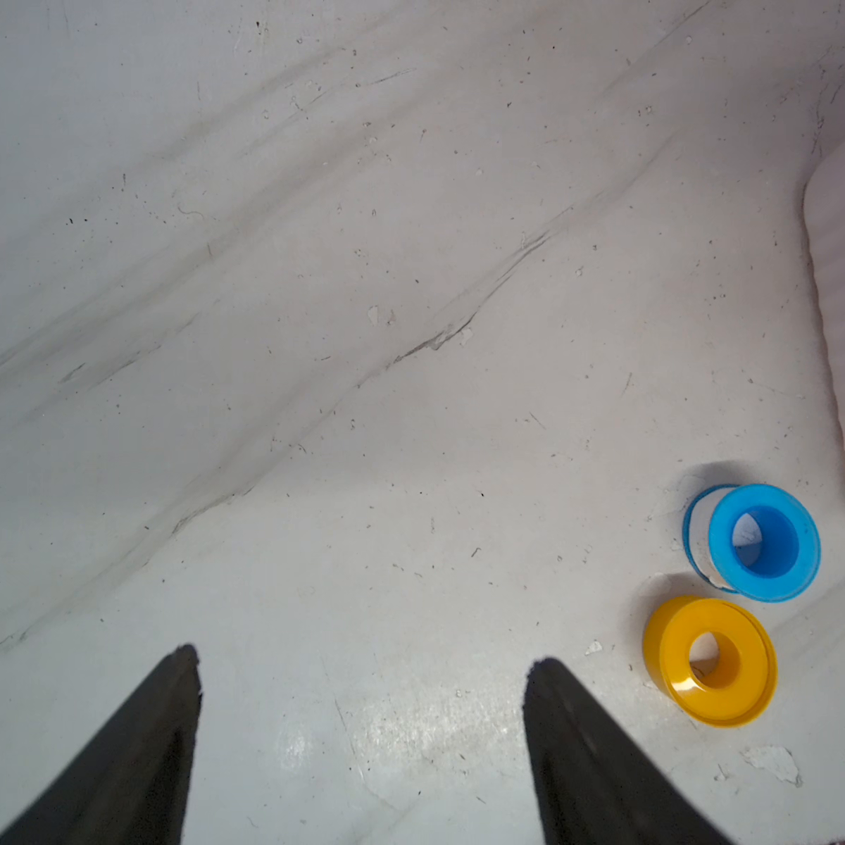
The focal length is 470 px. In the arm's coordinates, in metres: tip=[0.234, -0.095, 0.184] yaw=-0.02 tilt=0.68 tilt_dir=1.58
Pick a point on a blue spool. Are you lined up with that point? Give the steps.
Blue spool: pixel (763, 543)
Going straight down, the gripper lands at: (387, 583)
Gap right in the image: about 0.203 m
Gap up in the image: about 0.019 m
Image right, in the arm's axes = (cos(yaw), sin(yaw)) = (cos(-0.02), sin(-0.02)) = (1.000, -0.020)
Image up, in the arm's axes = (-sin(yaw), cos(yaw)) = (0.020, 1.000)
Move = gap right * image right + gap up * image up = 0.203 * (1.000, -0.020) + 0.019 * (0.020, 1.000) = (0.203, 0.015) m
Goal = tip + move = (0.234, -0.095) + (0.203, 0.015) = (0.437, -0.080) m
Distance to move = sqrt(0.203^2 + 0.015^2) = 0.204 m
Lined up (within 0.02 m)? 0.204 >= 0.02, so no
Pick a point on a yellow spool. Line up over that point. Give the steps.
Yellow spool: pixel (712, 662)
Going straight down, the gripper lands at: (387, 583)
Gap right in the image: about 0.170 m
Gap up in the image: about -0.038 m
Image right, in the arm's axes = (cos(yaw), sin(yaw)) = (cos(-0.02), sin(-0.02)) = (1.000, -0.020)
Image up, in the arm's axes = (-sin(yaw), cos(yaw)) = (0.020, 1.000)
Move = gap right * image right + gap up * image up = 0.170 * (1.000, -0.020) + (-0.038) * (0.020, 1.000) = (0.169, -0.041) m
Goal = tip + move = (0.234, -0.095) + (0.169, -0.041) = (0.403, -0.136) m
Distance to move = sqrt(0.169^2 + (-0.041)^2) = 0.174 m
Lined up to begin with (within 0.02 m)? 0.174 >= 0.02, so no
